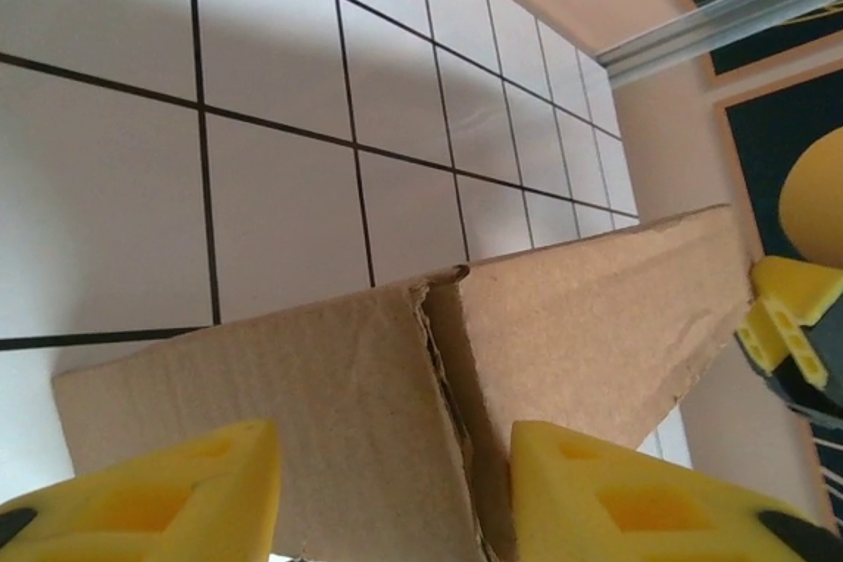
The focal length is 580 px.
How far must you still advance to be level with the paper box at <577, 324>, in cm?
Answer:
3.7 cm.
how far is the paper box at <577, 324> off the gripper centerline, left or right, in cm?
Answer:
Right 4.1 cm.
